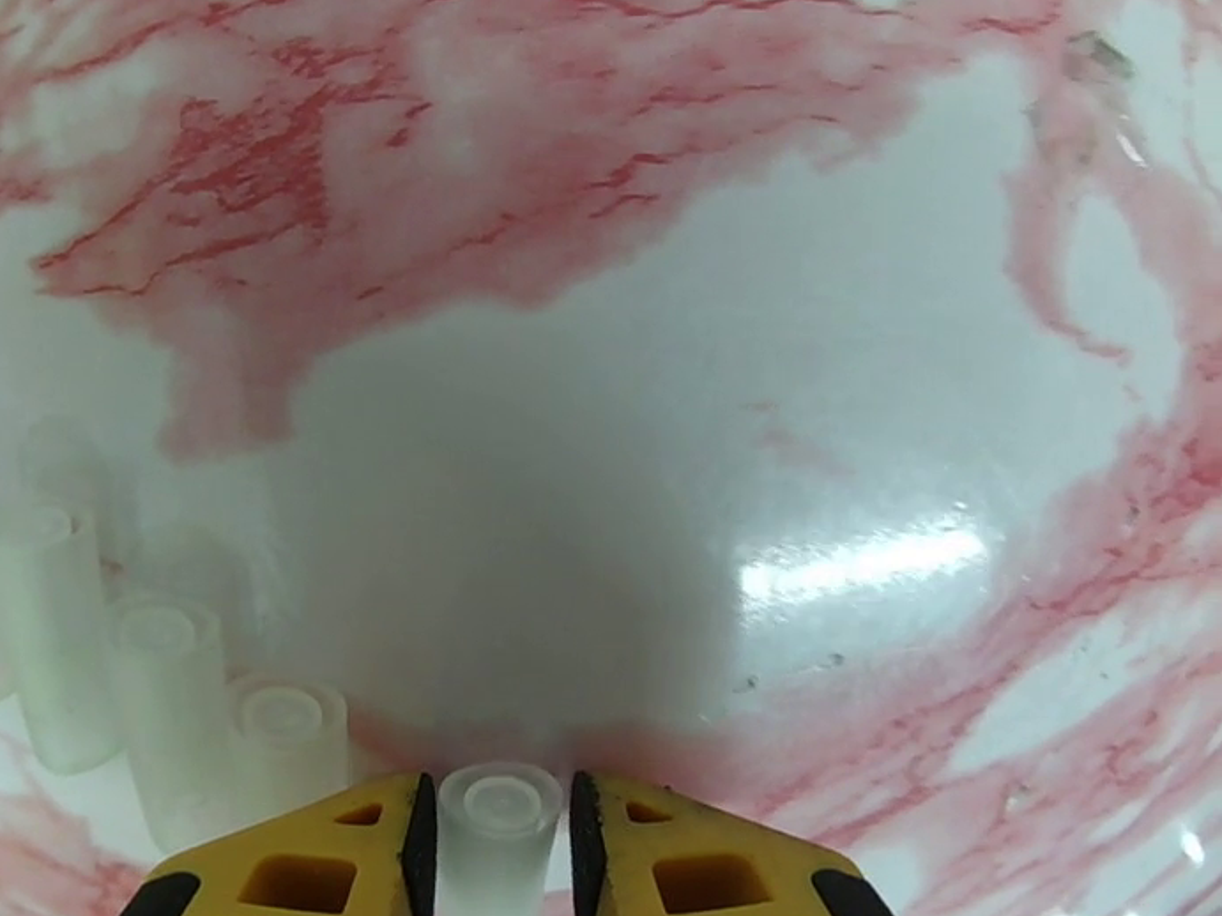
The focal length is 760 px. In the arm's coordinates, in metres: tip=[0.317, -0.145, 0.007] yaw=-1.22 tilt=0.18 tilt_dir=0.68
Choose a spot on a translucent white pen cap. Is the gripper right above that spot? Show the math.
Translucent white pen cap: at (499, 854)
Going straight down, the gripper lands at: (522, 800)
Offset right in the image ≈ -0.003 m
Offset up in the image ≈ -0.004 m
Image right, in the arm's axes = (cos(yaw), sin(yaw)) = (cos(-1.22), sin(-1.22)) = (0.344, -0.939)
Image up, in the arm's axes = (-sin(yaw), cos(yaw)) = (0.939, 0.344)
Move = offset right × image right + offset up × image up = -0.003 × (0.344, -0.939) + (-0.004) × (0.939, 0.344) = (-0.005, 0.001) m
Goal = tip + move = (0.317, -0.145) + (-0.005, 0.001) = (0.312, -0.144) m
Distance to move = √((-0.005)² + 0.001²) = 0.005 m
Lined up (within 0.02 m)? 0.005 < 0.02, so yes
